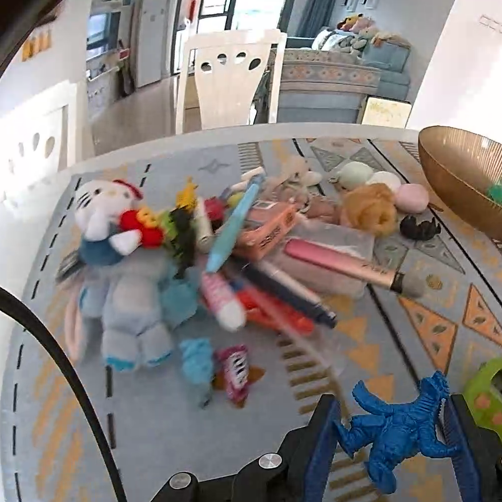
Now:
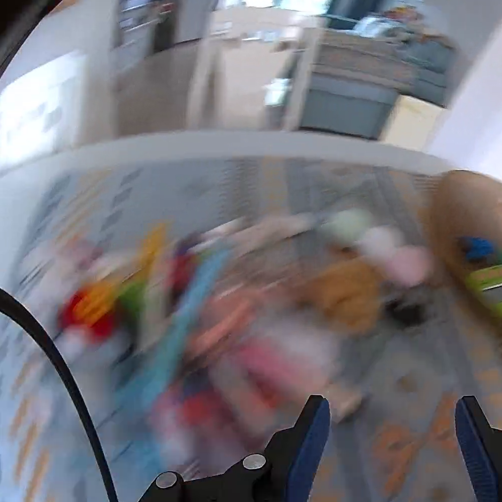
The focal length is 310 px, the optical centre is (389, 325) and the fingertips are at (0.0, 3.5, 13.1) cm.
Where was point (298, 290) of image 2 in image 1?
[325, 214]
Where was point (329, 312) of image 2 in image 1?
[355, 226]
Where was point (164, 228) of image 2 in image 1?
[192, 189]
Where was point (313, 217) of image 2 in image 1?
[324, 174]
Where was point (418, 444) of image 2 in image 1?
[458, 325]
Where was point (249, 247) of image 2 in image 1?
[279, 181]
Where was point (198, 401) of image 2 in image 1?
[249, 287]
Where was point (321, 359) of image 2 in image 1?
[355, 254]
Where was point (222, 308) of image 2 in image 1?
[266, 215]
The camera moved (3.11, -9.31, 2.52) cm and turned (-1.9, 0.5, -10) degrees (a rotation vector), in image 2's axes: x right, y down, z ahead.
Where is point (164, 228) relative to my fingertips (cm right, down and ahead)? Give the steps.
In image 1: (192, 189)
Lens distortion: too large to triangulate
Depth ~ 21.8 cm
Right of the camera ~ -20.6 cm
Down from the camera ~ -8.8 cm
Offset = (right, down, depth) - fingertips = (-20.6, -8.8, 21.8) - (0.0, 3.5, 13.1) = (-20.6, -12.3, 8.7) cm
Is that point where the fingertips would close? no
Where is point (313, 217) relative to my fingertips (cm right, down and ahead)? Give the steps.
In image 1: (324, 174)
Lens distortion: too large to triangulate
Depth ~ 31.5 cm
Right of the camera ~ -8.3 cm
Down from the camera ~ -11.7 cm
Offset = (right, down, depth) - fingertips = (-8.3, -11.7, 31.5) - (0.0, 3.5, 13.1) = (-8.3, -15.2, 18.4) cm
Is that point where the fingertips would close? no
